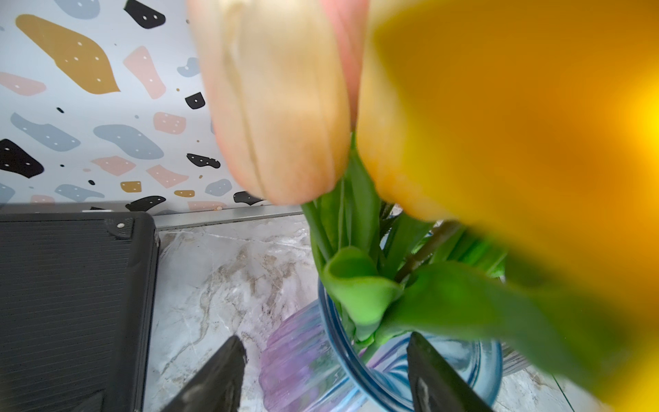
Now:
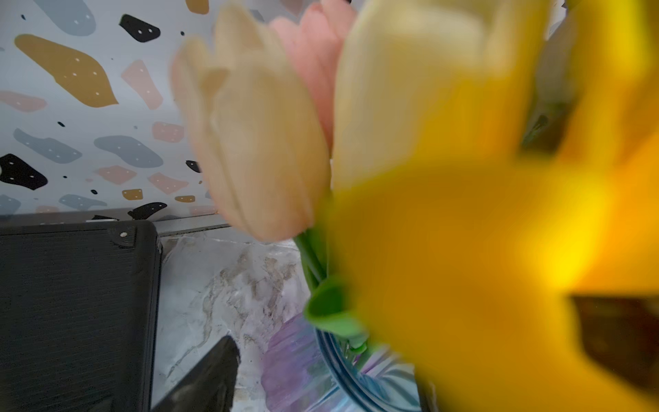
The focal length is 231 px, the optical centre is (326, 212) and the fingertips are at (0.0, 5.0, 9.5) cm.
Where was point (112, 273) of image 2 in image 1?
[107, 264]
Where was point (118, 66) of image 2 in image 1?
[122, 52]
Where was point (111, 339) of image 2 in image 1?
[104, 331]
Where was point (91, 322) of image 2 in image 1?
[83, 313]
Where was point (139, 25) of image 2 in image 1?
[144, 11]
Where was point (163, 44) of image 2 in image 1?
[167, 32]
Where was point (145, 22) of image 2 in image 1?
[151, 8]
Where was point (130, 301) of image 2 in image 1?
[125, 293]
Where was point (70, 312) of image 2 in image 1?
[62, 302]
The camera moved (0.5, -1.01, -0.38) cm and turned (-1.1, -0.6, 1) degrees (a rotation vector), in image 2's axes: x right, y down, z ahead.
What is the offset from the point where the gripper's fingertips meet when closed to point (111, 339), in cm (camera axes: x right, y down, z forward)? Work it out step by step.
Same point in image 1: (104, 331)
Lens distortion: small, but non-square pixels can throw off triangulation
Depth ≈ 19.9 cm
Right of the camera ≈ -18.7 cm
Down from the camera ≈ 10.3 cm
Offset = (right, down, depth) − fingertips = (-18.7, 10.3, 19.9) − (0.0, 5.0, 9.5) = (-18.7, 5.3, 10.4) cm
Is that point where the fingertips would close? no
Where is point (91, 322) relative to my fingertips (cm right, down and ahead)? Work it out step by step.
Same point in image 1: (83, 313)
Lens distortion: small, but non-square pixels can throw off triangulation
Depth ≈ 20.0 cm
Right of the camera ≈ -20.6 cm
Down from the camera ≈ 8.9 cm
Offset = (right, down, depth) − fingertips = (-20.6, 8.9, 20.0) − (0.0, 5.0, 9.5) = (-20.6, 3.9, 10.5) cm
Is that point where the fingertips would close? no
